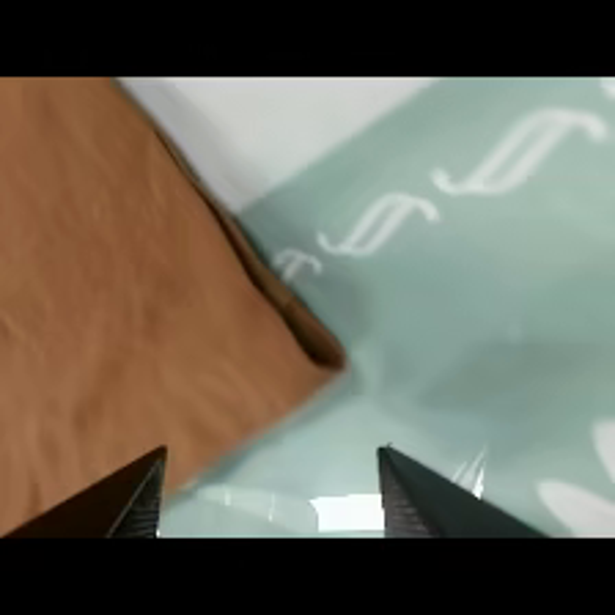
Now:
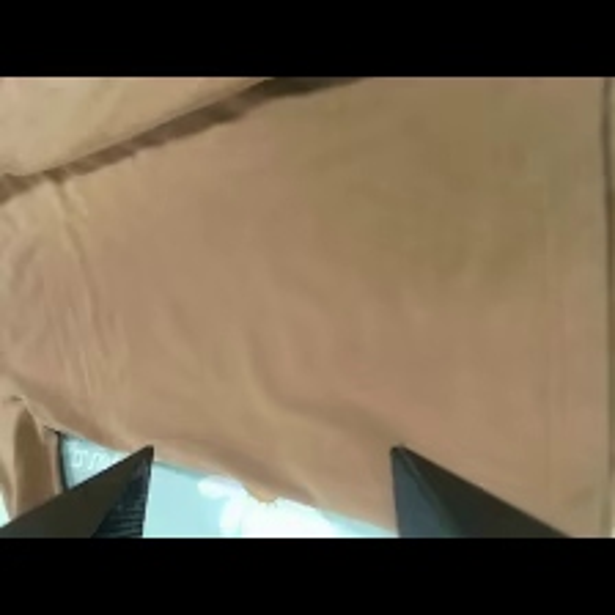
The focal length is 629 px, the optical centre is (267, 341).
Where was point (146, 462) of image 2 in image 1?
on the gripper
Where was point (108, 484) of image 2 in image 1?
on the gripper
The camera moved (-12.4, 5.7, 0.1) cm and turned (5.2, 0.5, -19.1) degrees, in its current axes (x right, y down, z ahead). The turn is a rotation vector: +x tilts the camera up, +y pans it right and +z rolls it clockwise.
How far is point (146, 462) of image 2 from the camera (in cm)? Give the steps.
Match in image 1: it moves with the camera, so can't triangulate
Estimated depth ≈ 18.4 cm
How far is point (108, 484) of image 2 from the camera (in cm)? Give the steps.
Match in image 1: it moves with the camera, so can't triangulate
Estimated depth ≈ 16.0 cm
